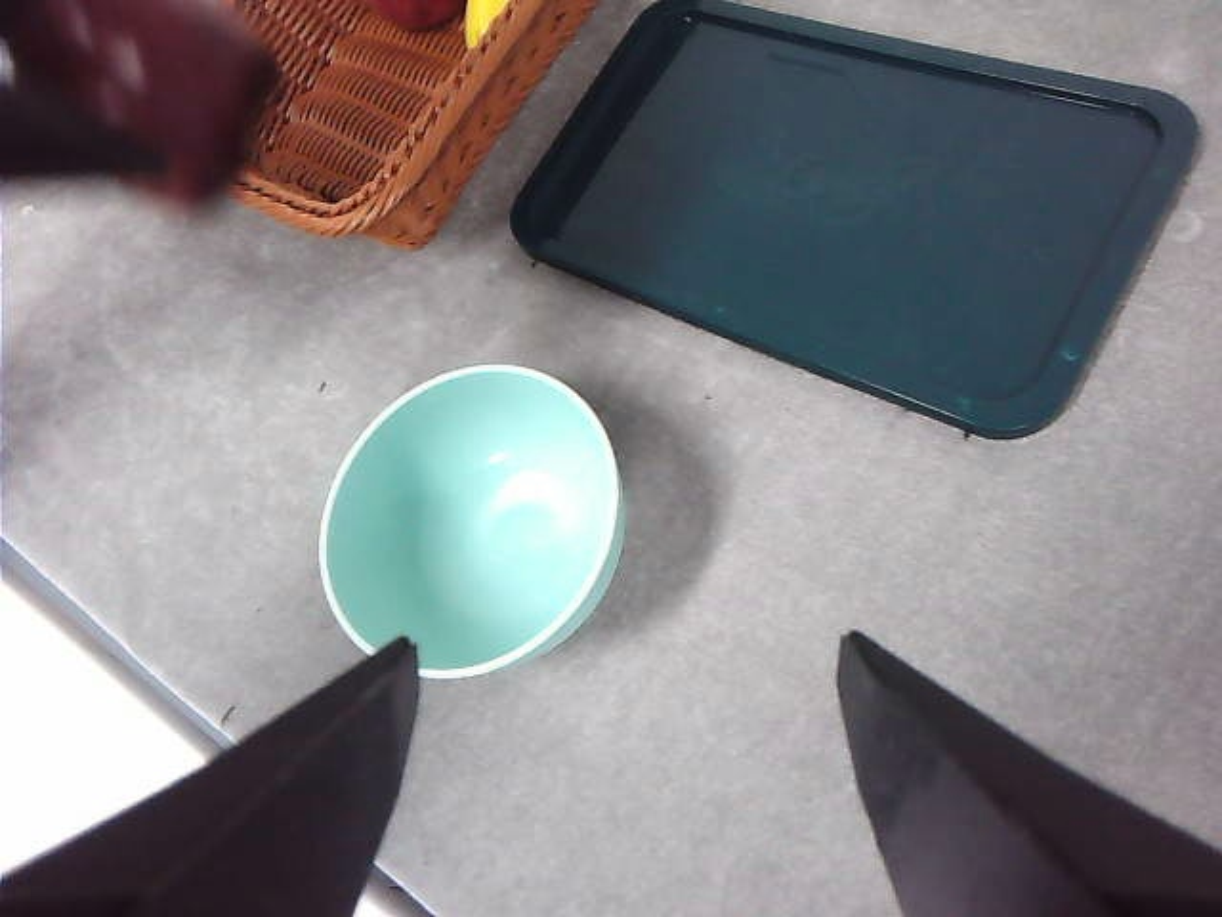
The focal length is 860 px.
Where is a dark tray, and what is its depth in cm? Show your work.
Location: (860, 213)
Edge pixels: (596, 79), (1130, 288)
Apparent size = √((1130 - 596)² + (288 - 79)²) = 573 px
Actual size ≈ 26.9 cm
Depth = focal length · actual size / apparent size = 860 · 26.9 / 573 = 40.4 cm
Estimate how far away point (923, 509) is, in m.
0.322
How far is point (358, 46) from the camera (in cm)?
49.9
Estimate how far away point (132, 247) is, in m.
0.515
